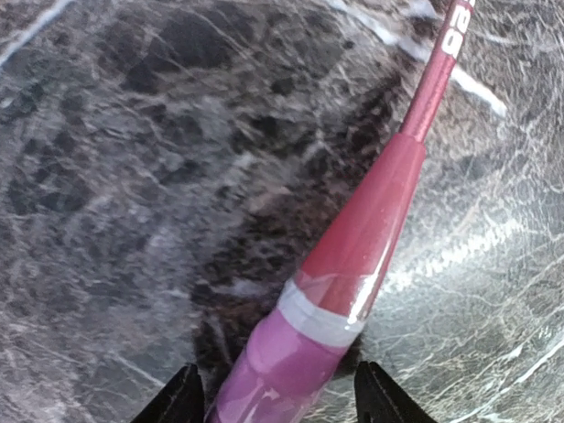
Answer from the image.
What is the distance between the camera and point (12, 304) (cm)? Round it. 9
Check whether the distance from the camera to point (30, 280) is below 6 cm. No.
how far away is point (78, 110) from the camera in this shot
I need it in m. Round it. 0.08
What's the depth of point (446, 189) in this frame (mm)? 85
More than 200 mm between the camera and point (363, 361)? No.
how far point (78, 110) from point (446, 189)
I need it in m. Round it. 0.11
